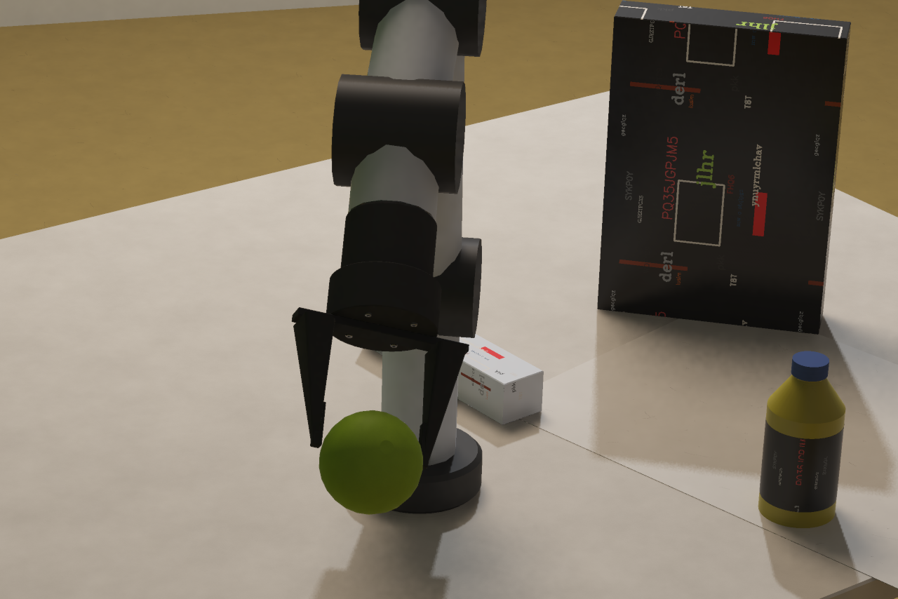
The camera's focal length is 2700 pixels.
From the camera, how far is the box located at (x=721, y=165)? No need to be exact.
252 centimeters
depth of the point at (x=173, y=327) relative to the point at (x=478, y=284), how much more
No need to be exact.
34 centimeters
The point at (x=336, y=246) is it farther from camera than the bottle located at (x=802, y=447)?
Yes
From the camera, how far is the point at (x=599, y=158)? No need to be exact.
297 centimeters
The bottle located at (x=802, y=447) is how far from the box located at (x=721, y=165)? No need to be exact.
41 centimeters
Estimate the true distance between the point at (x=336, y=246) and the point at (x=558, y=220). No need to be exact.
24 centimeters
